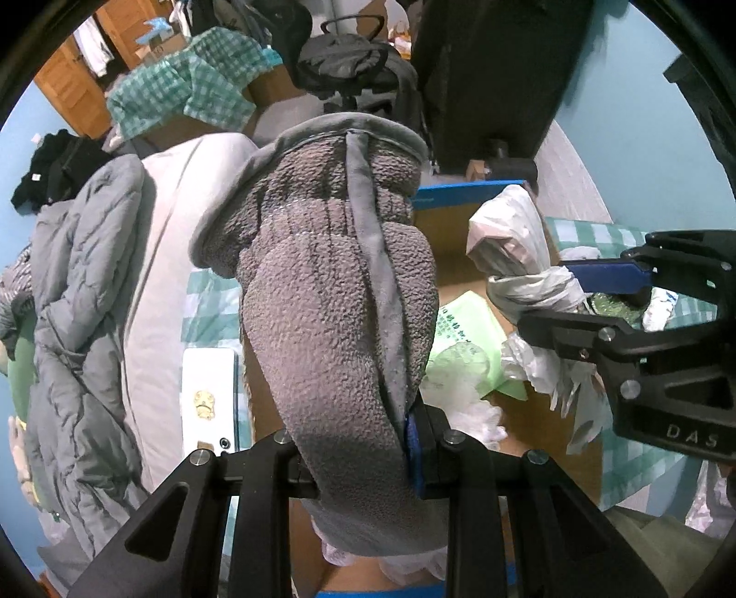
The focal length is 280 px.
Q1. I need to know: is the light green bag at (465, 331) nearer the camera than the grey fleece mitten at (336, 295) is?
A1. no

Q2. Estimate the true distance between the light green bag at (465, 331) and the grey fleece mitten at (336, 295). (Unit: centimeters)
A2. 20.0 centimeters

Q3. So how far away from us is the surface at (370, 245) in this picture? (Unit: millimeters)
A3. 74 millimeters

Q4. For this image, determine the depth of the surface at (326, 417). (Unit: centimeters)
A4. 6.4 centimeters

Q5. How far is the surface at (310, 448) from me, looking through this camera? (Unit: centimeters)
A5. 6.4 centimeters

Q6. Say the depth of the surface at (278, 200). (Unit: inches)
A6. 2.7 inches

